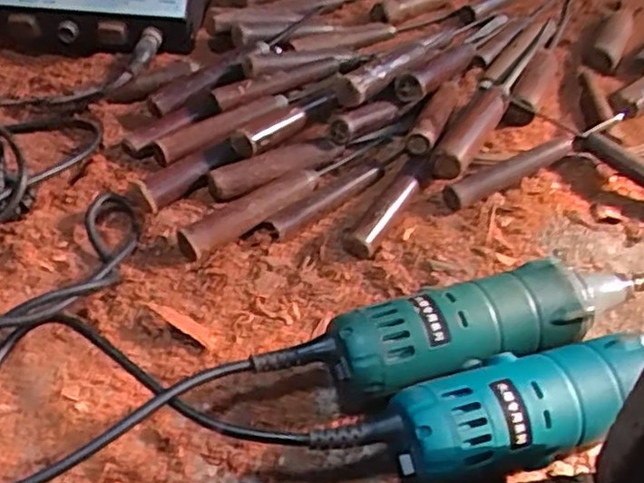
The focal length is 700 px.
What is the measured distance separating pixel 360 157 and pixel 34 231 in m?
0.244

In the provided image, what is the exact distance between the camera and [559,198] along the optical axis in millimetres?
542

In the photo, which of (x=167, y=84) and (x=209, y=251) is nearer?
(x=209, y=251)

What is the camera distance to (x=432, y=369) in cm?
37.8

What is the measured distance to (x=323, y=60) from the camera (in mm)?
605

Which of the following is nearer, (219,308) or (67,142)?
(219,308)

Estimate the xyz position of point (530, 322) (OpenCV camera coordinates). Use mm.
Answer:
(119, 46, 402)

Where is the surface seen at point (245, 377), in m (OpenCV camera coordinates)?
(-0.045, 0.079, 0.404)

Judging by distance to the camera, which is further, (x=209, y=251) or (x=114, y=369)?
(x=209, y=251)

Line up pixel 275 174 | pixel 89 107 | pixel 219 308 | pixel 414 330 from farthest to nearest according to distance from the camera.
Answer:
pixel 89 107
pixel 275 174
pixel 219 308
pixel 414 330

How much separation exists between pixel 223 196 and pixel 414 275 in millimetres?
145

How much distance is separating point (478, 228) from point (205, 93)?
0.785 ft

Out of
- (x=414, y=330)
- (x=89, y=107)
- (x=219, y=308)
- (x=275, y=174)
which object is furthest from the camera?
(x=89, y=107)

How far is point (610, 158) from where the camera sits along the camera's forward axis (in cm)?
56.0

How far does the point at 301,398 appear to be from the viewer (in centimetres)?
40.4

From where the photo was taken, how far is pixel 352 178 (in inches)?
20.53

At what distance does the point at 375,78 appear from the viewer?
0.545 metres

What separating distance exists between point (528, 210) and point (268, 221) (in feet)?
0.644

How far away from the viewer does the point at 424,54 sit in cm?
59.6

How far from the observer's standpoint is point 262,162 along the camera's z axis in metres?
0.510

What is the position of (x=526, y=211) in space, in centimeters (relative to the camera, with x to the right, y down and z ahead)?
(15.2, -2.2, 52.4)

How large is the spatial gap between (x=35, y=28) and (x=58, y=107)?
99 millimetres

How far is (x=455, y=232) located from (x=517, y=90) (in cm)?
16.0
